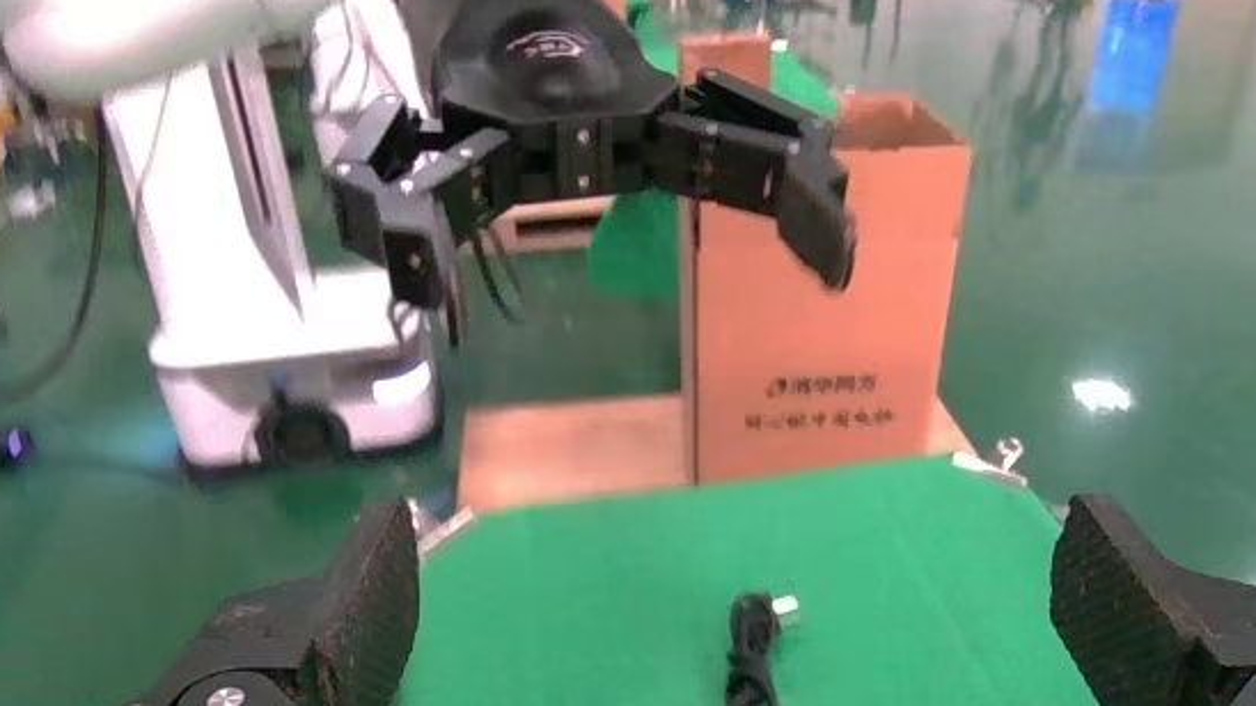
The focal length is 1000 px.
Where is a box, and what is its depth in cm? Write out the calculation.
Position in the image: (810, 358)
Edges: (684, 289), (950, 289)
Size in the image = 950 − 684 = 266 px
Physical size ≈ 41.4 cm
Distance from the camera = focal length × physical size / size in the image = 1000 × 41.4 / 266 = 155.6 cm
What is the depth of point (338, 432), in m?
2.216
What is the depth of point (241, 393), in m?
2.155
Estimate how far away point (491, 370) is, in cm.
253.3
